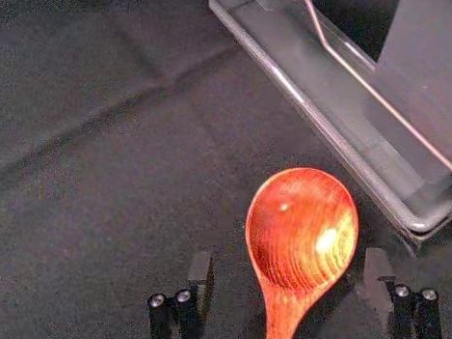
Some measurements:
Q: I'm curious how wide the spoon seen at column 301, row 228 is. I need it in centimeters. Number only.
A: 5.7
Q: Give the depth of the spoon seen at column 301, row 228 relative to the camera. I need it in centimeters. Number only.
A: 21.2
